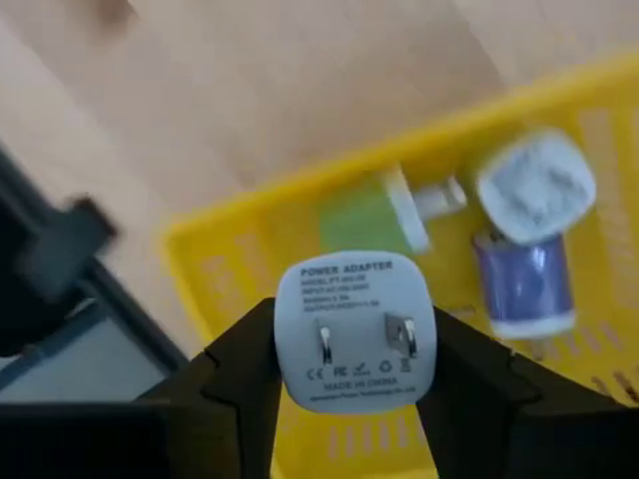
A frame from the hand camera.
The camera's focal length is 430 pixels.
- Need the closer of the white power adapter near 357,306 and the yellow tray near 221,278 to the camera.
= white power adapter
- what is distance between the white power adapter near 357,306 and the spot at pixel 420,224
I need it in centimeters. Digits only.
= 6.8
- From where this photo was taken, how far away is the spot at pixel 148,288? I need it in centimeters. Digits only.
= 22.0
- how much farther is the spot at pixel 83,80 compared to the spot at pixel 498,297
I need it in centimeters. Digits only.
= 2.7
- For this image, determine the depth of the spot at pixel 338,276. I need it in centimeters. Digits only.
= 8.2
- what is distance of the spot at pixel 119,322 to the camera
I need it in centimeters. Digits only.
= 23.2
